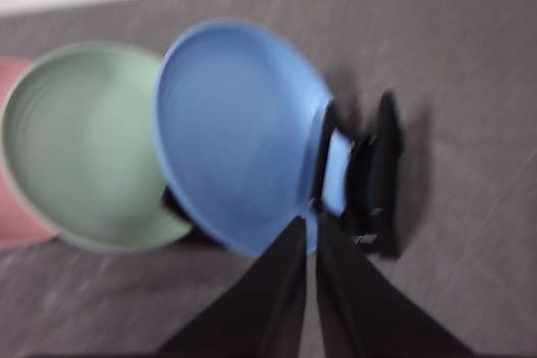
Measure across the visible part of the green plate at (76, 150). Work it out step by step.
Actual size ≈ 18.3 cm
Edge pixels: (69, 46), (106, 250)
Size in the image = √((106 − 69)² + (250 − 46)²) = 207 px
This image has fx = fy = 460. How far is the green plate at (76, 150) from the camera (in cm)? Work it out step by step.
Distance from the camera = focal length × actual size ÷ size in the image = 460 × 18.3 ÷ 207 = 40.7 cm
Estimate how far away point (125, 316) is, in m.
0.407
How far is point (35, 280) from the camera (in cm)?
45.8
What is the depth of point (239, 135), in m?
0.373
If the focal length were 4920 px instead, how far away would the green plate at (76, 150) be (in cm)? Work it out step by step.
Distance from the camera = focal length × actual size ÷ size in the image = 4920 × 18.3 ÷ 207 = 435.0 cm
